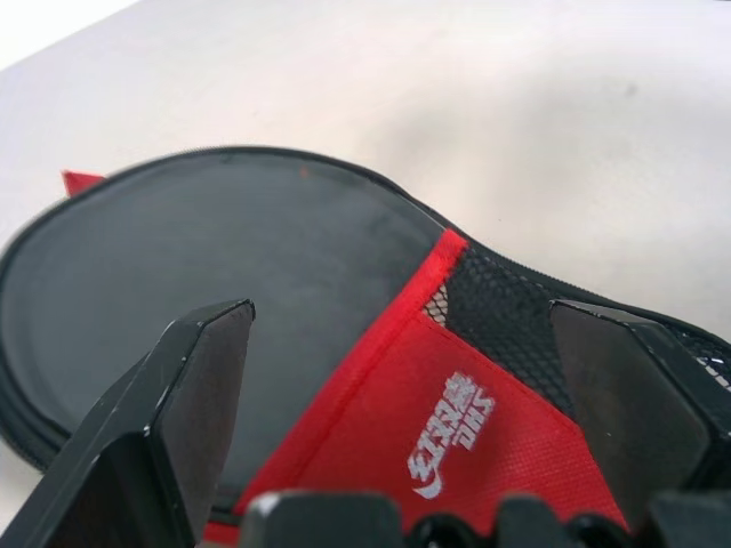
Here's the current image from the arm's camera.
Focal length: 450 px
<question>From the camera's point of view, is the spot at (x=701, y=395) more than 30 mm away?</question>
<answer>yes</answer>
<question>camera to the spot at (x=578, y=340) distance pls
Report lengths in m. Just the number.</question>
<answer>0.092</answer>
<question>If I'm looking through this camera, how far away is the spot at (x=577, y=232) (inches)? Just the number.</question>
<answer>8.9</answer>
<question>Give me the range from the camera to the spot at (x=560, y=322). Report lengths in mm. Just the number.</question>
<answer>100</answer>
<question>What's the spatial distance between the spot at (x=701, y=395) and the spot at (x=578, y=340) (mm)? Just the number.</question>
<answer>30</answer>
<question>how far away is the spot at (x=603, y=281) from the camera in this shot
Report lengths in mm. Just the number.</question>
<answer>203</answer>
